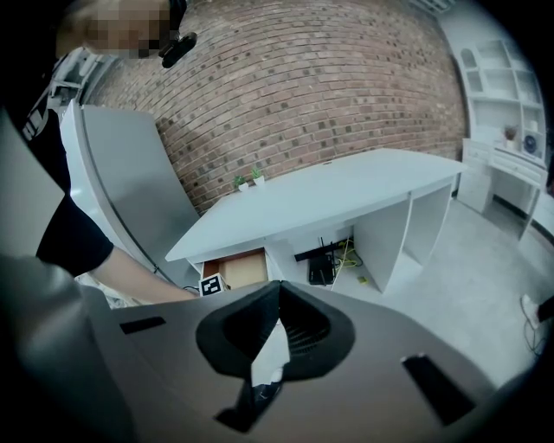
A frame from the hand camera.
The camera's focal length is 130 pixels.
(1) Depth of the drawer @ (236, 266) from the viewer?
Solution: ~54.2 cm
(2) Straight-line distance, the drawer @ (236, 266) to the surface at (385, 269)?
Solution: ~77.0 cm
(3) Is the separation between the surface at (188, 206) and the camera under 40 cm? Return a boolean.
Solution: False
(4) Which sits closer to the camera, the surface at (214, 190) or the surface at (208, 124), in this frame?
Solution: The surface at (208, 124)
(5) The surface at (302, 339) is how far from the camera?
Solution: ~7.1 cm
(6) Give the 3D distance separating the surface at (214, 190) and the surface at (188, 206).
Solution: ~20.5 cm
